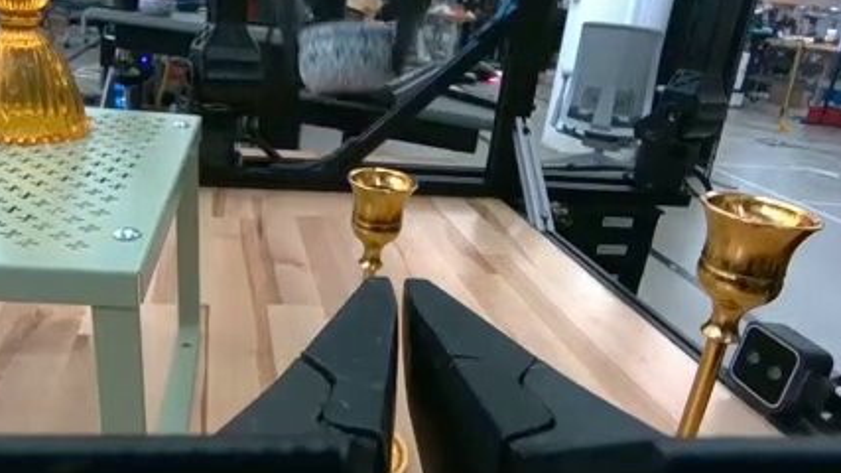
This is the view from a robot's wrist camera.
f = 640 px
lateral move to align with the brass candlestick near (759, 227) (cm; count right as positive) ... 11.0
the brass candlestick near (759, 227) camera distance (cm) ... 18.3
